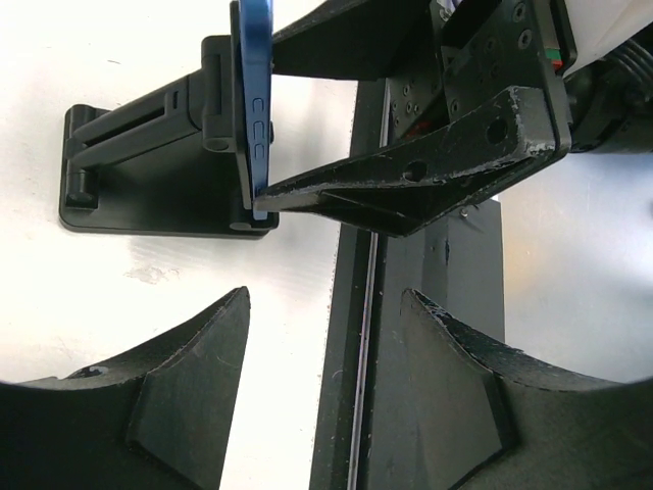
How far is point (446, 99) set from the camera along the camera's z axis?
0.566ft

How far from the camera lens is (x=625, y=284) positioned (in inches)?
18.76

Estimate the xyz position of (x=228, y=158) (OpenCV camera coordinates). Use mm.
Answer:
(-64, -58, 252)

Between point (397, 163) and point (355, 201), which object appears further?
point (355, 201)

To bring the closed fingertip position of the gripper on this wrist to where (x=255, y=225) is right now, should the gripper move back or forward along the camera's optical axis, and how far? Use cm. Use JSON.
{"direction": "forward", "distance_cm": 9.3}

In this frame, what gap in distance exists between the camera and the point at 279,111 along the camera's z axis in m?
0.290

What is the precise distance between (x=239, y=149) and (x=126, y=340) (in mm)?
121

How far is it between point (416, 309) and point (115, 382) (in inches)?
3.33

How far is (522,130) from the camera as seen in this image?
116 millimetres

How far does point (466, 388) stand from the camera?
78mm

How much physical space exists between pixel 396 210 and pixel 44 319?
0.577 feet

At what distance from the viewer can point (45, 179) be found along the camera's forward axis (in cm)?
20.5

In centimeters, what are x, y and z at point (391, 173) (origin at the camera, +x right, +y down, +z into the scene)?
(2.4, -3.0, 15.5)

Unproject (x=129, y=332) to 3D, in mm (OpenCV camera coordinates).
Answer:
(-104, 42, 207)

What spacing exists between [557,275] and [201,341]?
16.22 inches

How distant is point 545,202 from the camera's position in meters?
0.433

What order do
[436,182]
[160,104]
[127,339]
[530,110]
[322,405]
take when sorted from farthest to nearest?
[322,405]
[127,339]
[160,104]
[436,182]
[530,110]

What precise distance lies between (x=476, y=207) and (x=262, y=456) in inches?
10.66

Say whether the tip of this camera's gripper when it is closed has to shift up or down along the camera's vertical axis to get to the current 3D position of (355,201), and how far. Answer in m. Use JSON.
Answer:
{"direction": "up", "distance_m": 0.040}

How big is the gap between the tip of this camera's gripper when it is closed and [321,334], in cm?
11.9

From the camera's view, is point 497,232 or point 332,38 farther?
point 497,232

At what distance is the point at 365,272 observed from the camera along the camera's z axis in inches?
11.63

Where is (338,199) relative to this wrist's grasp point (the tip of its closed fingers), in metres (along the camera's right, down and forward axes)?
(0.006, -0.041, 0.035)

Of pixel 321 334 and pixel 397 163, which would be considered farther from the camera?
pixel 321 334

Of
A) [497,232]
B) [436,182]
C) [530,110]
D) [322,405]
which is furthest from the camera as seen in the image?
[497,232]

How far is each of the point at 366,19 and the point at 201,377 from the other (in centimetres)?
16.8

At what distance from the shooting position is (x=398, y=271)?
30.4cm
